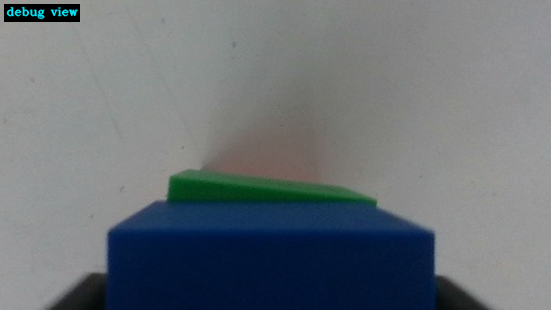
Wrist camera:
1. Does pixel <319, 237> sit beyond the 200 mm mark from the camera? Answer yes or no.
No
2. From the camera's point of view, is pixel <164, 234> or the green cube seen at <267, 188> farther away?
green cube seen at <267, 188>
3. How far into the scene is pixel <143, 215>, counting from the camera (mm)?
163
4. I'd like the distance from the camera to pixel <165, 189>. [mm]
228
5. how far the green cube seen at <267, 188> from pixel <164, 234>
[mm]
113
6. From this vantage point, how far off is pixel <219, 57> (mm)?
234
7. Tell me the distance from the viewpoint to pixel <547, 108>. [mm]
251
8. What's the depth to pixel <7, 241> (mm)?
219
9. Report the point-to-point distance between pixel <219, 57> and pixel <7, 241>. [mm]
111
